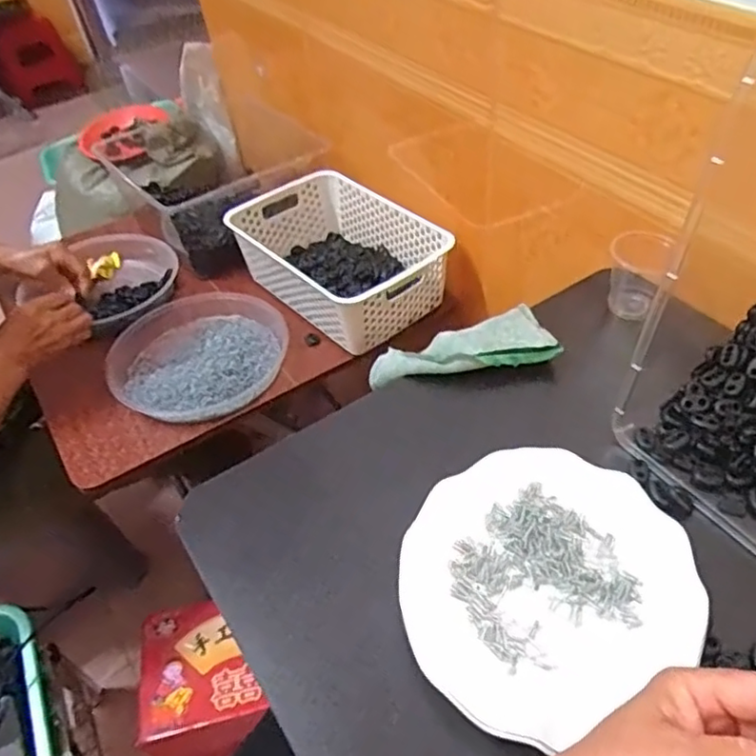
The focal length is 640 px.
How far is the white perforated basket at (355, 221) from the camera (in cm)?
95.9
